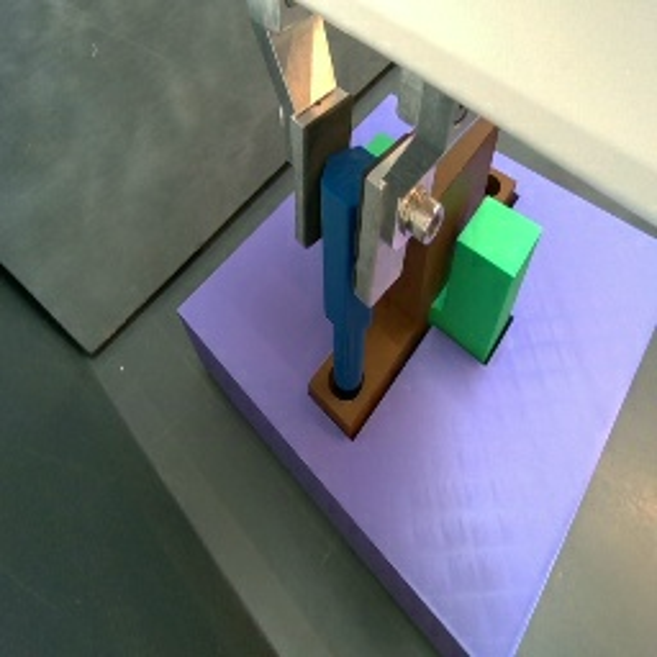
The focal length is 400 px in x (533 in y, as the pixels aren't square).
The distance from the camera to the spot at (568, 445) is 8 in.
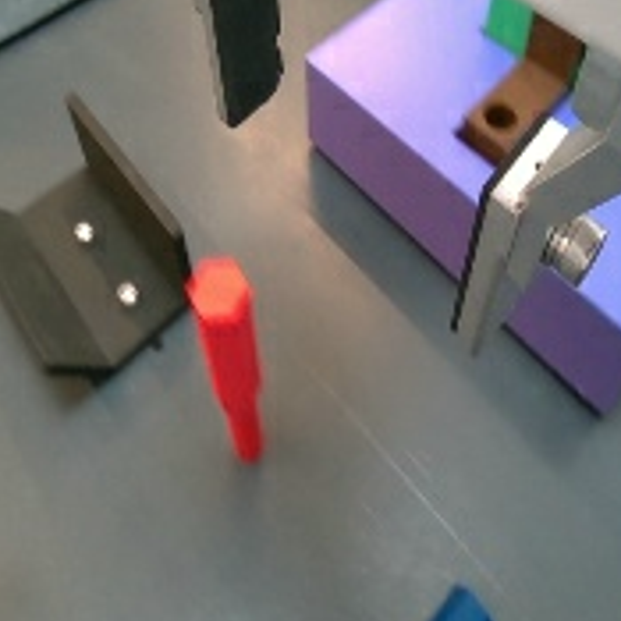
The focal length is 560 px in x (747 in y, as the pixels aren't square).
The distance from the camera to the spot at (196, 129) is 16 in.
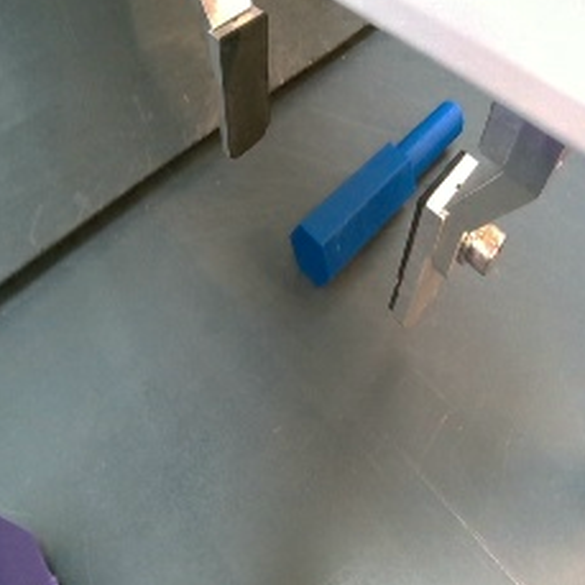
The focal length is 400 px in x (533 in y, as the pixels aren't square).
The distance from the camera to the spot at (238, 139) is 7 in.
